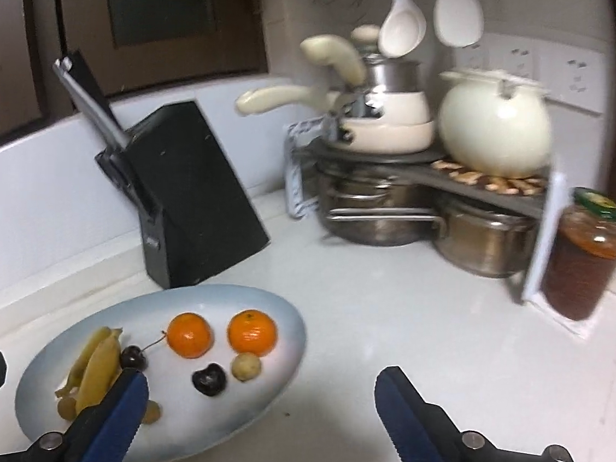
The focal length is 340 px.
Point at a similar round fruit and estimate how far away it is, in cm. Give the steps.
Pixel: (251, 332)
Opposite edges: (227, 327), (277, 336)
Size in the image = sqrt((277 - 227)^2 + (336 - 327)^2) = 51 px
Actual size ≈ 4.8 cm
Distance from the camera = focal length * actual size / size in the image = 340 * 4.8 / 51 = 32.0 cm
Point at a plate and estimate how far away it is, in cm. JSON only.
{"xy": [193, 424], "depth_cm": 26.2}
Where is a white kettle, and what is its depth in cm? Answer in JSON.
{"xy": [494, 122], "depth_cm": 28.5}
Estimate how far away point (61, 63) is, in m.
0.259
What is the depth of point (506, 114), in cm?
27.1
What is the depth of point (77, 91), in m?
0.259
